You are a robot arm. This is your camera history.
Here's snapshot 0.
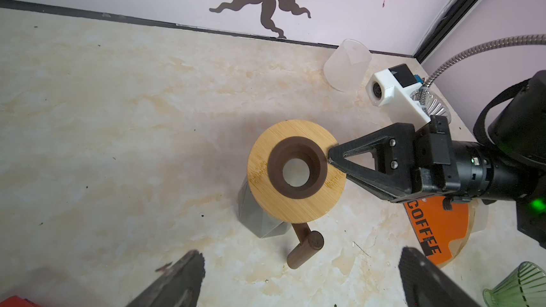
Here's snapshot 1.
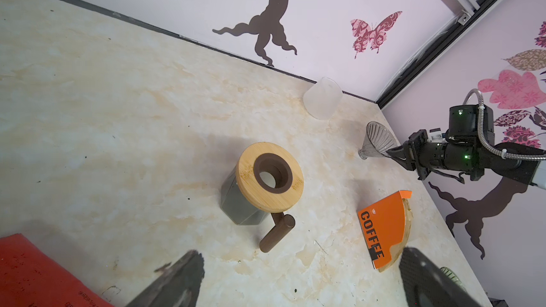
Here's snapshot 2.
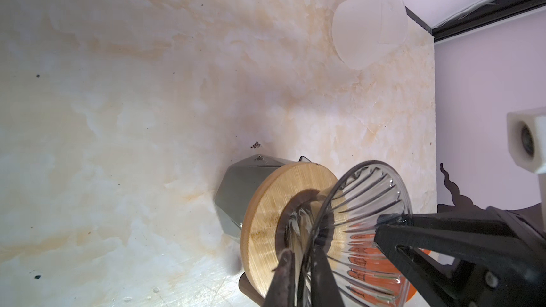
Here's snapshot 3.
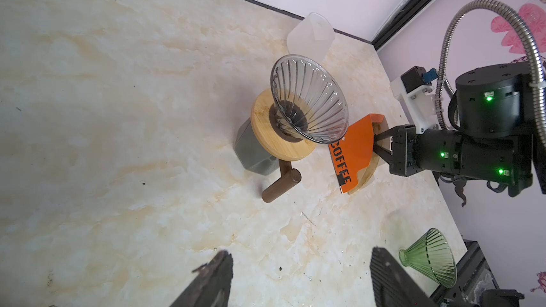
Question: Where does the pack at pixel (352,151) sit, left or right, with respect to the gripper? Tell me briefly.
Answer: From what I can see, right.

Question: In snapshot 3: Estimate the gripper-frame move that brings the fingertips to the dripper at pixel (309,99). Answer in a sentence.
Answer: Go 1.6 cm to the right, 0.6 cm up and 22.0 cm forward.

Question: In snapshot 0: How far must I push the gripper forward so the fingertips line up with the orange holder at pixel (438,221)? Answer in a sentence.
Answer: That'd be 19.8 cm.

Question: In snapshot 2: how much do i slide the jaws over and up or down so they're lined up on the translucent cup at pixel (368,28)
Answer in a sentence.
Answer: The move is 9.9 cm to the right and 8.5 cm up.

